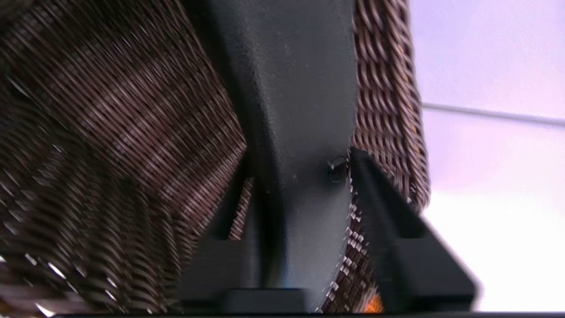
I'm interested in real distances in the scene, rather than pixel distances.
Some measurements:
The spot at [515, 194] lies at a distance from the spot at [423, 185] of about 6.1 cm.
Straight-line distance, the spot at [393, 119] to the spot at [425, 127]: 3.7 cm.
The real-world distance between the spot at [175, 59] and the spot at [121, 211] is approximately 9.6 cm.
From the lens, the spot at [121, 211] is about 14.6 cm away.
